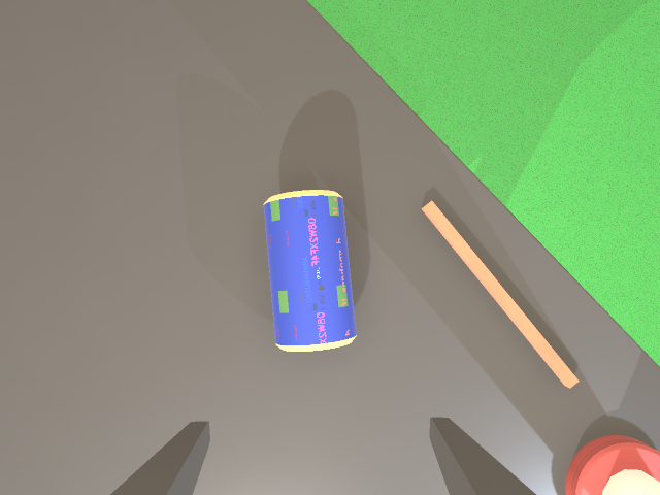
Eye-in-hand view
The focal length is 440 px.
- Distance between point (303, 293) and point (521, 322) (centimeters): 19.4
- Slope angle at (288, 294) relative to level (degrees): 30
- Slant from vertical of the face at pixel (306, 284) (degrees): 88
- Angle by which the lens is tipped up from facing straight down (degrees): 3
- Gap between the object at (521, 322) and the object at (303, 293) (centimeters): 7.3
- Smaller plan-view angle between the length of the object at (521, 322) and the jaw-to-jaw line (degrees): 52
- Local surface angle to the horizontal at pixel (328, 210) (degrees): 39
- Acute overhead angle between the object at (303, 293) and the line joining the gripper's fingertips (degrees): 85
